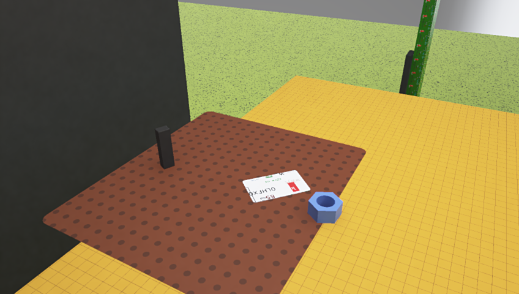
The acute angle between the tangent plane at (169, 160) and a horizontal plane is 90°.
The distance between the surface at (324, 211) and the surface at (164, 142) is 258 millimetres.
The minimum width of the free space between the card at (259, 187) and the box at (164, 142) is 117 millimetres.
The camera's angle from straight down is 60°.
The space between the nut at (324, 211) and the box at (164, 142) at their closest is 227 millimetres.
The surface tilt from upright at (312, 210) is 1°.
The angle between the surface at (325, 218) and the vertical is 0°.
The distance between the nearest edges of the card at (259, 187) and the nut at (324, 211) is 30 millimetres.
